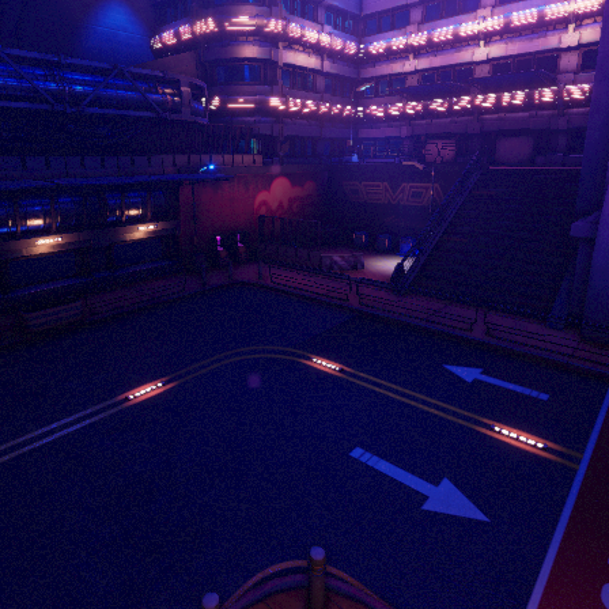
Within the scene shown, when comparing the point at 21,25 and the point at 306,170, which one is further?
the point at 306,170

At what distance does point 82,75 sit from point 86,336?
11.7 m

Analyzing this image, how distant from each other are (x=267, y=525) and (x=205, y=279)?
1539 cm

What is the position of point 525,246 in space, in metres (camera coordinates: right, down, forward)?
(10.28, -2.87, 21.31)

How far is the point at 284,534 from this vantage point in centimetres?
828

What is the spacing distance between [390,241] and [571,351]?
16253mm

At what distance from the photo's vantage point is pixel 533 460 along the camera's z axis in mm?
10543

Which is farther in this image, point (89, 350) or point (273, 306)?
point (273, 306)

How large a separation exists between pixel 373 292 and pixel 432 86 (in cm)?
1601

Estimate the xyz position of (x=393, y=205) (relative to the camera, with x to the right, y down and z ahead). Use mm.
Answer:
(6160, -7112, 30789)

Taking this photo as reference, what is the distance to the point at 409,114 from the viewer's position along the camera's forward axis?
32.8 meters

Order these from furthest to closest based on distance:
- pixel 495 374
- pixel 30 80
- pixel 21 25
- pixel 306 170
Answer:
pixel 306 170 → pixel 21 25 → pixel 30 80 → pixel 495 374

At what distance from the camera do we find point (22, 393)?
12.3 meters

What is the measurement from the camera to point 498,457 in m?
10.6

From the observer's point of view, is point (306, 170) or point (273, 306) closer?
point (273, 306)

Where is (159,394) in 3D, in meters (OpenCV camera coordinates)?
(-4.21, 2.54, 12.53)

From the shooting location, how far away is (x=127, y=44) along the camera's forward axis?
2768cm

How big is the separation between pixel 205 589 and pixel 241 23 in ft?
92.7

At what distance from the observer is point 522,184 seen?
24405mm

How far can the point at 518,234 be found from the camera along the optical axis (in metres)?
21.9

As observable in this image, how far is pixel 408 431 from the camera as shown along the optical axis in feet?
37.2

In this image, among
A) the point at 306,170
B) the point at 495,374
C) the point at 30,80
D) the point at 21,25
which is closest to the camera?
the point at 495,374

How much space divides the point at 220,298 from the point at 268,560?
47.4 feet
